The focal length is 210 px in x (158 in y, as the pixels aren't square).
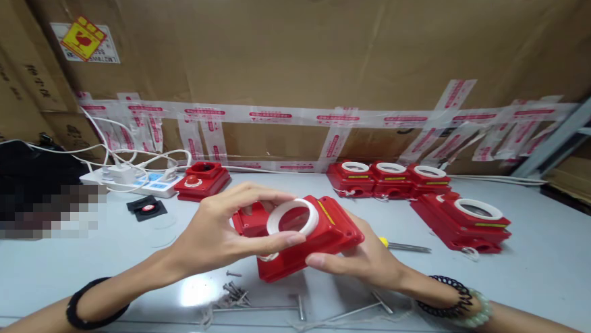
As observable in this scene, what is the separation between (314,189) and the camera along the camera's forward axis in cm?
48.5

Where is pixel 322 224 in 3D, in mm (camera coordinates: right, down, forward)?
(21, 64, 179)

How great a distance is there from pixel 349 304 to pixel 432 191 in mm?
334

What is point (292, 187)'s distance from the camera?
1.594ft

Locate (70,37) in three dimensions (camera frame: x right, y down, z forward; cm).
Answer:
(-38.4, -29.2, 32.6)

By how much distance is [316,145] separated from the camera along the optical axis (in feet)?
1.61

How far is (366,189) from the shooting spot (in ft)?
1.51

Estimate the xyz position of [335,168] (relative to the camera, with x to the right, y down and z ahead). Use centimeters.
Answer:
(8.8, 0.8, 49.5)

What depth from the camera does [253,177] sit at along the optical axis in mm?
511

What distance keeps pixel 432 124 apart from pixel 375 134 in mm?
105

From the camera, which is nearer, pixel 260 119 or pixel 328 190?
pixel 260 119

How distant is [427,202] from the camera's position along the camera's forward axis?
0.41 meters

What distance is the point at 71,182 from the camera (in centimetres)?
40.2

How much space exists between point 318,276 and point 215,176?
11.43 inches

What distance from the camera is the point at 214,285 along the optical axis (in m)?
0.24

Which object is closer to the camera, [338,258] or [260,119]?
[338,258]

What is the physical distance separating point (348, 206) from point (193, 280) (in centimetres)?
31.0

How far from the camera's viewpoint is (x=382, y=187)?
461 mm

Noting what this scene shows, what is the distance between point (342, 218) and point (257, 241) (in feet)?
0.26

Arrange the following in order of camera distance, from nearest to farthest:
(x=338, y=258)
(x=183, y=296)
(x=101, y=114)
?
(x=338, y=258) < (x=183, y=296) < (x=101, y=114)

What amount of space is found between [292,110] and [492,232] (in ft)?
1.31

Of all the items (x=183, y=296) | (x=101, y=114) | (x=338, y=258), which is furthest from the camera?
(x=101, y=114)
